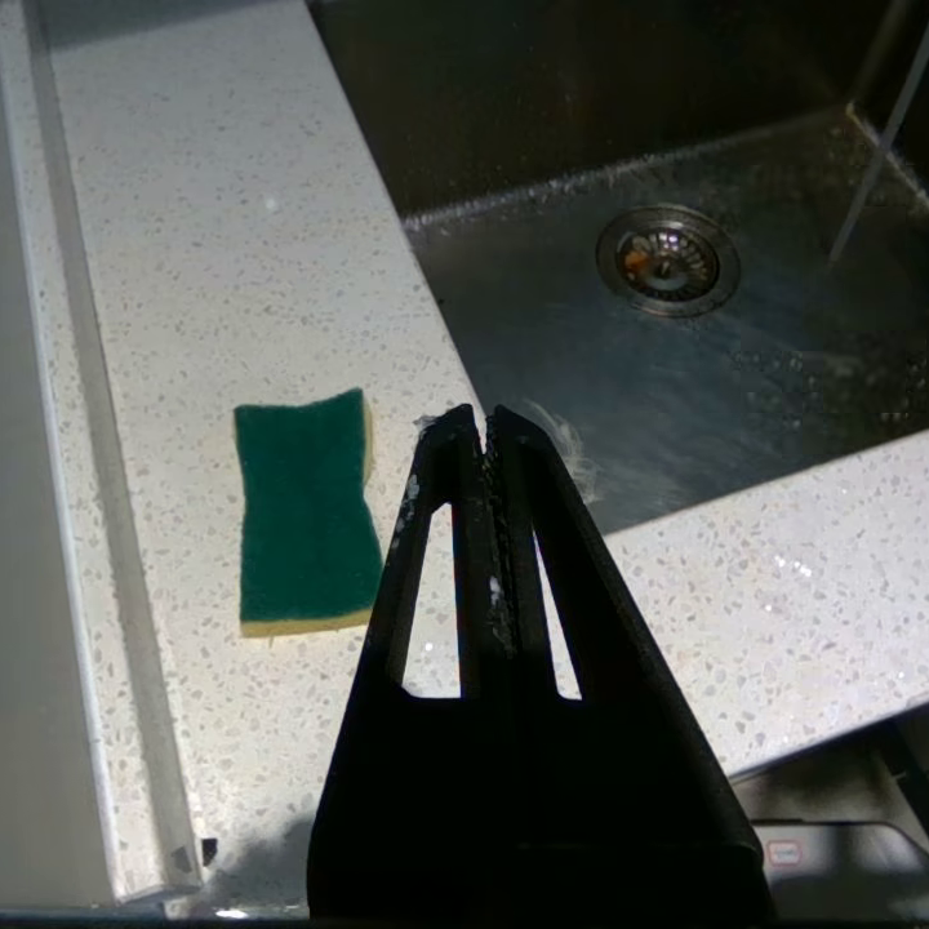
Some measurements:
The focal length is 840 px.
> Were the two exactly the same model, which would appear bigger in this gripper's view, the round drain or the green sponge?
The green sponge.
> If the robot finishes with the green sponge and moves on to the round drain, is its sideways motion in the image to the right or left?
Right.
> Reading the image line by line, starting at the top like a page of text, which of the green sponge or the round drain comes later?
The green sponge.
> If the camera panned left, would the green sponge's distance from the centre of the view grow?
No.
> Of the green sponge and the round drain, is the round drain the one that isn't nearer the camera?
Yes.
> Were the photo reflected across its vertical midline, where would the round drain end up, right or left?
Left.
